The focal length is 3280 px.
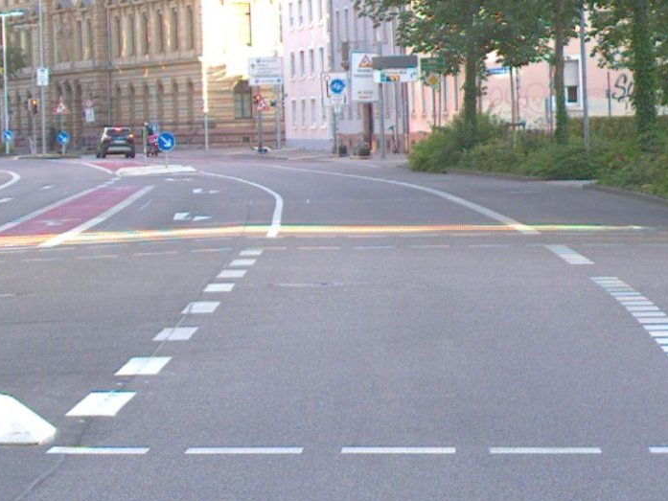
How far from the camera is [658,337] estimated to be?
2242 cm

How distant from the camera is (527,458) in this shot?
15.1 meters

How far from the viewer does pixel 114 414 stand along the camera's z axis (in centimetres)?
1743

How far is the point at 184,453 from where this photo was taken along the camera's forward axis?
50.0ft

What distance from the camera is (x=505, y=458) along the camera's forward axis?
49.4 ft
